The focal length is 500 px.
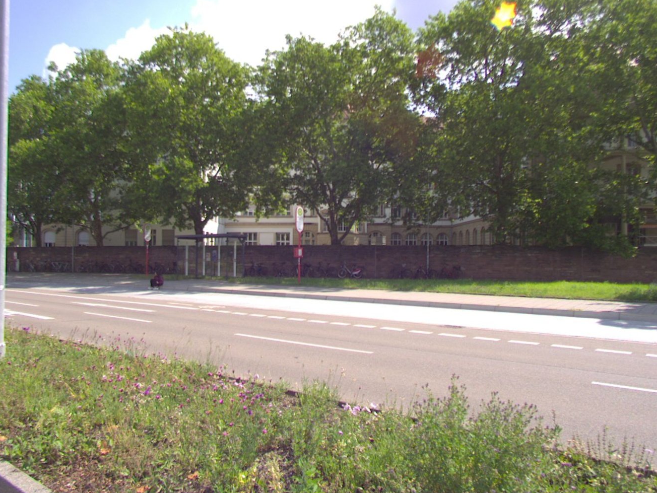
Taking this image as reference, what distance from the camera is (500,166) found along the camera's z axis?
33051mm

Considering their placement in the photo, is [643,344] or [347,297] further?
[347,297]

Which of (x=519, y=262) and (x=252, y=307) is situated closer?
(x=252, y=307)

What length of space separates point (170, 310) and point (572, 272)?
1072 inches

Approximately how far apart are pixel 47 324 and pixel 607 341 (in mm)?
11322

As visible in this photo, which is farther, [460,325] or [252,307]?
[252,307]

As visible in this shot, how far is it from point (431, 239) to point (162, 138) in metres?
47.8

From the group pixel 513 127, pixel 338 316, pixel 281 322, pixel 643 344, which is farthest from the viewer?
pixel 513 127

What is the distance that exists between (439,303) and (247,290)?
29.8ft

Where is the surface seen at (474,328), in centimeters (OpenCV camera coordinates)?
(324, 179, 1135)

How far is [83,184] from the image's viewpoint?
32387 mm

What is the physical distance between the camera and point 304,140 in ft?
103

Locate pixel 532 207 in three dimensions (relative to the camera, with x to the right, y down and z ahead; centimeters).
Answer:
(1458, -270, 3657)

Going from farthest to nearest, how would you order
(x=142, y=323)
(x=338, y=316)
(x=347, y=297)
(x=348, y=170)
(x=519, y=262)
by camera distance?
(x=519, y=262), (x=348, y=170), (x=347, y=297), (x=338, y=316), (x=142, y=323)

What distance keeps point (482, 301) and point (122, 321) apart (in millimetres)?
10668

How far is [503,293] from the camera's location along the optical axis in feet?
57.7

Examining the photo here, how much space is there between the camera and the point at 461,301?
621 inches

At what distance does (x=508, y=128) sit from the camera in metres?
28.6

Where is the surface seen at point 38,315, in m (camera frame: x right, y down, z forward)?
(-7.42, 1.72, 12.23)

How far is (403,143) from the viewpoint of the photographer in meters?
27.9

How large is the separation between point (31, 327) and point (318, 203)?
26158 millimetres

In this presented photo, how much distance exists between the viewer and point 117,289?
25840 mm

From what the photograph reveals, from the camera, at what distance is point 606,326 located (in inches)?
466
